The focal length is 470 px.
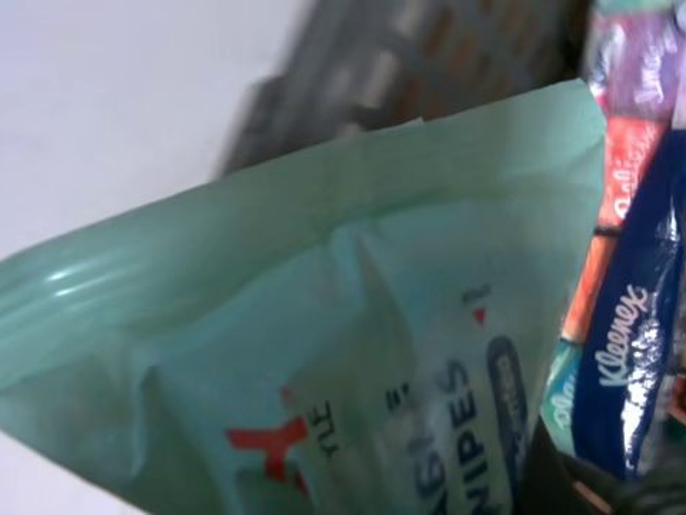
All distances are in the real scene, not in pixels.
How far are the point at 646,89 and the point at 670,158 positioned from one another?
0.037 metres

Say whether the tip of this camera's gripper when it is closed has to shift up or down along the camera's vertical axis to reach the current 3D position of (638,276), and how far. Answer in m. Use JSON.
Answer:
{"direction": "up", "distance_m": 0.025}

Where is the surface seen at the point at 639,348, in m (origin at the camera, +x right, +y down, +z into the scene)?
(0.138, 0.042, 0.203)

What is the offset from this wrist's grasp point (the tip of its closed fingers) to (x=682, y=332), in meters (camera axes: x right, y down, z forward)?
(0.156, 0.002, 0.113)

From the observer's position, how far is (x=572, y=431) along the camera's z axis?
21.7 centimetres

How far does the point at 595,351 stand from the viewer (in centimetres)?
21.3

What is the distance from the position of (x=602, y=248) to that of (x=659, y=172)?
0.043 m

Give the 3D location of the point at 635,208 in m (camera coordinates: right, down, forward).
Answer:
(0.140, -0.024, 0.210)

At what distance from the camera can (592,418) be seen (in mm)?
212

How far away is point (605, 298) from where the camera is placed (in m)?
0.213

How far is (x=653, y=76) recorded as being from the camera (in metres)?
0.211

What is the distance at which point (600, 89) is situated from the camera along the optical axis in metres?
0.226

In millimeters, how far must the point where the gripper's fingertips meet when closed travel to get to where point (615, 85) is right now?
218

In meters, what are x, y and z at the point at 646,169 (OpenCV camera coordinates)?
(0.145, -0.042, 0.209)

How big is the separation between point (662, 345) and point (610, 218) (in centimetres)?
6.4

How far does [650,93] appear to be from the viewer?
211 millimetres

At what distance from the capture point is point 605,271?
215 mm

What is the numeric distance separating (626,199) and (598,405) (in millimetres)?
100

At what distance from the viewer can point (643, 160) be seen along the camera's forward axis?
0.691ft
